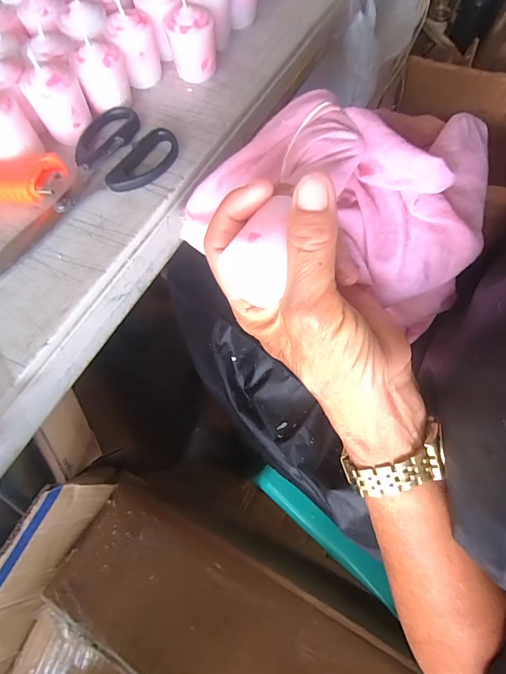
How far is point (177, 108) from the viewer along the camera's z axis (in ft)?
0.98

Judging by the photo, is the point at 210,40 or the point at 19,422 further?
the point at 210,40

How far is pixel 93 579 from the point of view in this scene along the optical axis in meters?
0.37

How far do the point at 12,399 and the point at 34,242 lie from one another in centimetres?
11.0

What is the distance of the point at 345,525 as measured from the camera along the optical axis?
31.1 cm

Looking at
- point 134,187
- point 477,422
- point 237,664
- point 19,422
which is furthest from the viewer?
point 237,664

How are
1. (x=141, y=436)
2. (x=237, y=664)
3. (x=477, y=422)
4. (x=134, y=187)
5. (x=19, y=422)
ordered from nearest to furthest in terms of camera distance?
1. (x=477, y=422)
2. (x=19, y=422)
3. (x=134, y=187)
4. (x=237, y=664)
5. (x=141, y=436)

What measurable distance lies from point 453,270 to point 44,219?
27.5 cm

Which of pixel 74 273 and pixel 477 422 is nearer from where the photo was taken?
pixel 477 422

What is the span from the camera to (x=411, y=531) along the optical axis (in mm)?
188

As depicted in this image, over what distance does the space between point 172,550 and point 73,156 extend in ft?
1.26

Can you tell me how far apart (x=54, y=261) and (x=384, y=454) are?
0.24 metres

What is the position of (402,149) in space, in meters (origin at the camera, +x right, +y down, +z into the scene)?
(0.073, -0.091, 0.179)

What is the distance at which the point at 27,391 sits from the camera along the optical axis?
234 millimetres

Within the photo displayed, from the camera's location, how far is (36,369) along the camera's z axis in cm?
23.4

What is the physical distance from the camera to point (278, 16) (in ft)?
1.13

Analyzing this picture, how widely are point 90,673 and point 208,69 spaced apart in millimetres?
557

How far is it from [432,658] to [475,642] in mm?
27

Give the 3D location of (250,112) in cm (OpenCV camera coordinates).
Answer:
(-0.2, -18.9, 30.5)

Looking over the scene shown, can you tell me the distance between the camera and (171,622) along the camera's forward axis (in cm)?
35.8

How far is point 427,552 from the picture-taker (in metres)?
0.19

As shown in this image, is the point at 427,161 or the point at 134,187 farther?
the point at 134,187

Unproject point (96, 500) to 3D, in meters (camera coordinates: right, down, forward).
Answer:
(-0.168, 0.175, 0.406)
